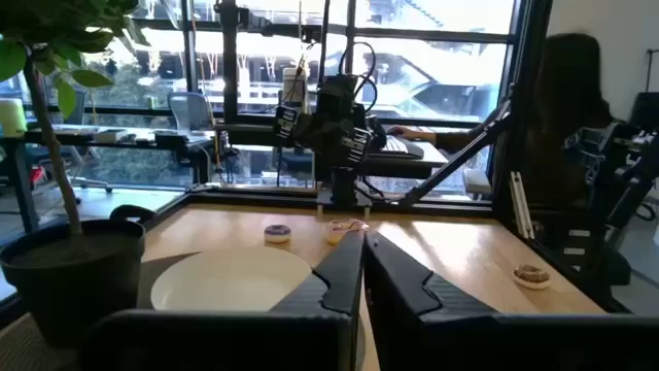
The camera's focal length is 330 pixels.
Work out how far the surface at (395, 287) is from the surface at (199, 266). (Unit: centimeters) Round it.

47cm

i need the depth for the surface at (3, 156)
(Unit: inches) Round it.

137in

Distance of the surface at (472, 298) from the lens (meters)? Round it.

0.06m

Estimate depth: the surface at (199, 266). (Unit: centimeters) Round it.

48cm

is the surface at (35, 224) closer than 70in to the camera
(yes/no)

no

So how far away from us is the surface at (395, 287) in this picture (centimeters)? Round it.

7cm

